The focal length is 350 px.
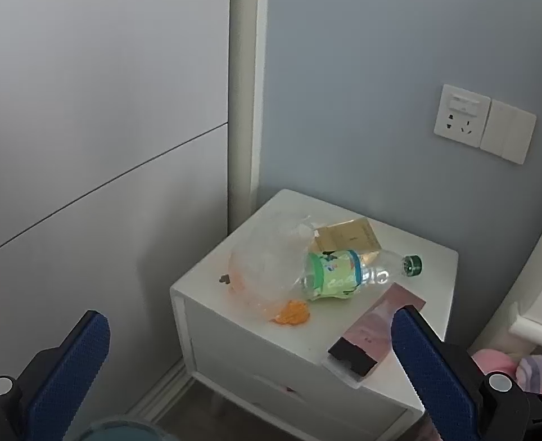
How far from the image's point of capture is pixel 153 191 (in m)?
0.553

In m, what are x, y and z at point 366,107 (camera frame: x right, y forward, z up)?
(0.173, 0.584, 0.202)

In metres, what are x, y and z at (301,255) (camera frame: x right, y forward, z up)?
(0.045, 0.508, -0.052)

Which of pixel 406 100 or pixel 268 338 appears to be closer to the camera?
pixel 268 338

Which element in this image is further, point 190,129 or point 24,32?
point 190,129

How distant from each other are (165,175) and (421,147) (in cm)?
45.3

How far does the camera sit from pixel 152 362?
71.6 cm

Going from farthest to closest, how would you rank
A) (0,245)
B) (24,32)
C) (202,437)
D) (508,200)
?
(202,437), (508,200), (0,245), (24,32)

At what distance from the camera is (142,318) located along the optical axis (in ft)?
2.088

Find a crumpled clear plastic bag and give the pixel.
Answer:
(261, 263)

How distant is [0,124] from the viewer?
0.917ft

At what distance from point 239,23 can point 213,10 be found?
0.232 feet

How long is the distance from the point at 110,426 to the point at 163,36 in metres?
0.676

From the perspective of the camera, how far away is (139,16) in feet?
1.286

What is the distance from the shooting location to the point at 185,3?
0.455 meters

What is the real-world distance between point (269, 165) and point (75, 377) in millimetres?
695

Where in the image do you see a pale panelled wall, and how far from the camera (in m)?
[0, 103], 0.270 m

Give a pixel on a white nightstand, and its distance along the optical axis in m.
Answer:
[393, 386], 0.379 m

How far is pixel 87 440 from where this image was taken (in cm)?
47.4

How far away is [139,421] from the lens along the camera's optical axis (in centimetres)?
51.3
